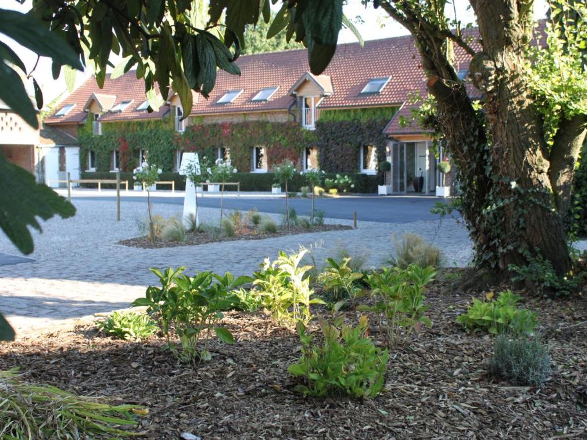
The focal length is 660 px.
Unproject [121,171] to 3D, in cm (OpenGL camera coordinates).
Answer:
(-1070, 301, -4134)

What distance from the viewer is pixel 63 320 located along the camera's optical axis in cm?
573

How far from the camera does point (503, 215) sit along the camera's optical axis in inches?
243

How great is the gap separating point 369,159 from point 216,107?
9954mm

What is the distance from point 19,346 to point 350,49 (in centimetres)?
3129

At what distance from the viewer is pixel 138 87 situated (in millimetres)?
42082

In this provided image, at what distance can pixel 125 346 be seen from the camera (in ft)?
14.4

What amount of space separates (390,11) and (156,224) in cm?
847

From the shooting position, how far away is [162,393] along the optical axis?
11.5ft

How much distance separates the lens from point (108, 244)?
12540mm

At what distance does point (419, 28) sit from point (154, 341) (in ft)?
12.7

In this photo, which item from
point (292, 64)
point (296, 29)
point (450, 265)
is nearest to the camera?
point (296, 29)

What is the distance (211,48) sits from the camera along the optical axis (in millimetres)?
2022

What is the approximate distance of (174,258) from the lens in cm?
1055

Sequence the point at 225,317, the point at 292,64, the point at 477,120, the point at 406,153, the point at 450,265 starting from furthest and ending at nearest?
the point at 292,64
the point at 406,153
the point at 450,265
the point at 477,120
the point at 225,317

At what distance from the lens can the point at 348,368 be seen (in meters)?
3.34

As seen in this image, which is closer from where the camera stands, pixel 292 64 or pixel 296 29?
pixel 296 29

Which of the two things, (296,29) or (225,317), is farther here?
(225,317)

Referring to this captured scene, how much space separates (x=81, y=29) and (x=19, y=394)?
1.61 meters

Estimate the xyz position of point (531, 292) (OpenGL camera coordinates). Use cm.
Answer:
(214, -65, -592)

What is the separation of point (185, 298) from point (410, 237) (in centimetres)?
511

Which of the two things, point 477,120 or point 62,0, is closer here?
point 62,0

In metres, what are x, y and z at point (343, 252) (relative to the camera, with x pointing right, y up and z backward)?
(0.59, -0.38, -7.74)
